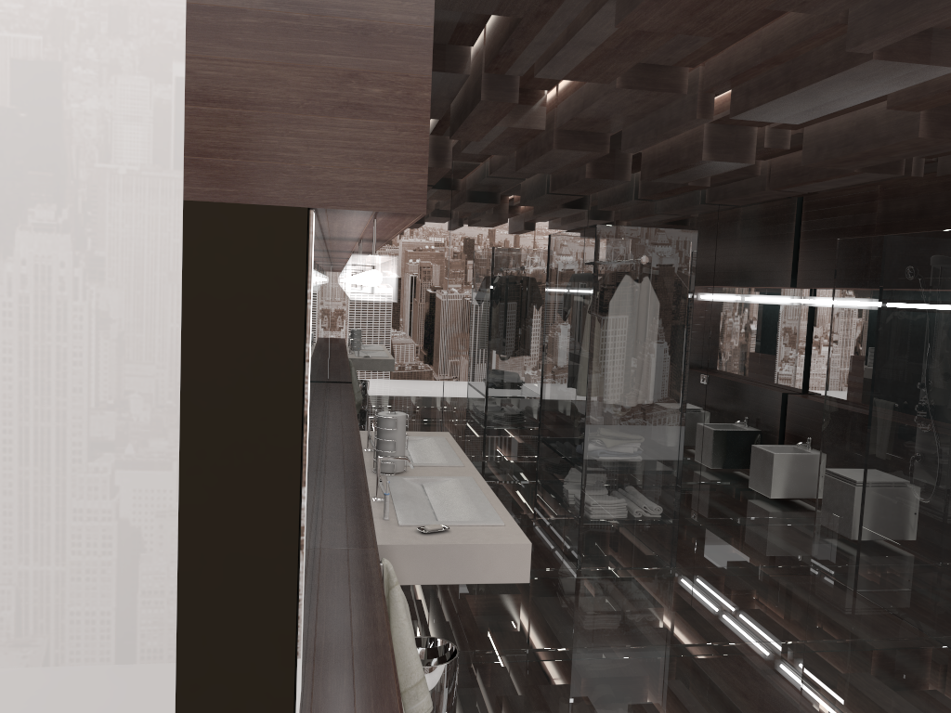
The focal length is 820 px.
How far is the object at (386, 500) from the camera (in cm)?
279.2
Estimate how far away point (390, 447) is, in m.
3.43
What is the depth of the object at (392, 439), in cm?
349.8
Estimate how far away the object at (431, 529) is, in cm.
268.5
